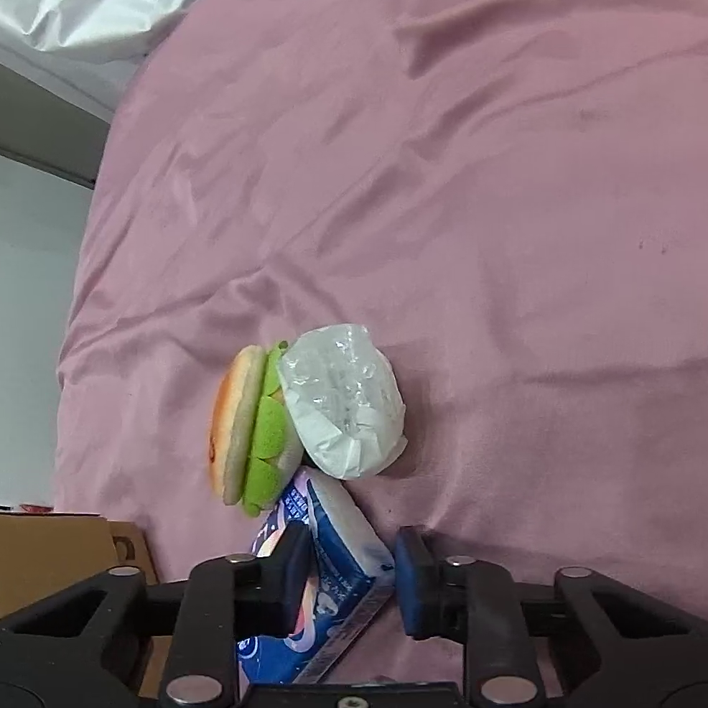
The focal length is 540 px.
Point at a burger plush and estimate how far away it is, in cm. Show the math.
Location: (256, 446)
Opposite edges: (242, 350), (262, 510)
Size in pixels = √((262 - 242)² + (510 - 350)²) = 161 px
True size ≈ 5.1 cm
Depth = focal length × true size / size in pixels = 540 × 5.1 / 161 = 17.1 cm
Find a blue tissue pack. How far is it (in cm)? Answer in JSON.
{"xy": [352, 576], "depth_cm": 12.5}
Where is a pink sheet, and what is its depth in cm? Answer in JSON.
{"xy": [603, 181], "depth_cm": 12.2}
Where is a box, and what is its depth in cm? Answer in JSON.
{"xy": [21, 556], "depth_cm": 20.3}
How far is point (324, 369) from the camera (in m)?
0.14
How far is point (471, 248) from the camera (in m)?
0.15
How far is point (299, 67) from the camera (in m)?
0.24
